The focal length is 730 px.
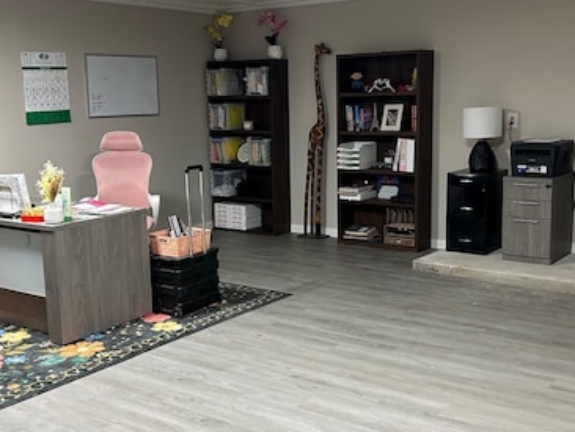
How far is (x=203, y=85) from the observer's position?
7.99 m

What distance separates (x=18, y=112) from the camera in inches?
248

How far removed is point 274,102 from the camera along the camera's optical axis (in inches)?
297

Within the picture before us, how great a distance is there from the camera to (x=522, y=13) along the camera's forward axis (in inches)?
244

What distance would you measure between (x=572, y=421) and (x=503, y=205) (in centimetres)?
292

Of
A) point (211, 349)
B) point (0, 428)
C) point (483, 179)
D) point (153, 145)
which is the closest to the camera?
point (0, 428)

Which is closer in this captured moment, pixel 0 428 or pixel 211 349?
pixel 0 428

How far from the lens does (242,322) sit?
481 cm

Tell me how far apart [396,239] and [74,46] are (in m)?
3.46

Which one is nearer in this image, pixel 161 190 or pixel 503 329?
pixel 503 329

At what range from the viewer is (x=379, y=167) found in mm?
7080

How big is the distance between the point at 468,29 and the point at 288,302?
3037 mm

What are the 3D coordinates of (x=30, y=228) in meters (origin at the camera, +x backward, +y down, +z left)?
(-4.43, 0.08, 1.55)

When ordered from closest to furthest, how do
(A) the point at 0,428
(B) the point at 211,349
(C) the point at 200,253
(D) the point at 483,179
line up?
(A) the point at 0,428 < (B) the point at 211,349 < (C) the point at 200,253 < (D) the point at 483,179

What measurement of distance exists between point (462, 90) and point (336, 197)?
1.66 m

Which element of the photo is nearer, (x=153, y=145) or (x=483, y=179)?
(x=483, y=179)

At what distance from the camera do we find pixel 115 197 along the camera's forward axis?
19.7 feet

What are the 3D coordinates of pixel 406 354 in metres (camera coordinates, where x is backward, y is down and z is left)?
(-4.20, 0.79, -0.68)

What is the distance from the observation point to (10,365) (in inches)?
162

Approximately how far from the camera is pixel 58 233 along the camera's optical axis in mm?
4324

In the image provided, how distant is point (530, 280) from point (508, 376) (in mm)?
1846

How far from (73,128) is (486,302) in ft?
13.1

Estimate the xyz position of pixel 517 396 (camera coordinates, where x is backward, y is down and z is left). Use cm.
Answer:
(-358, 88, -112)
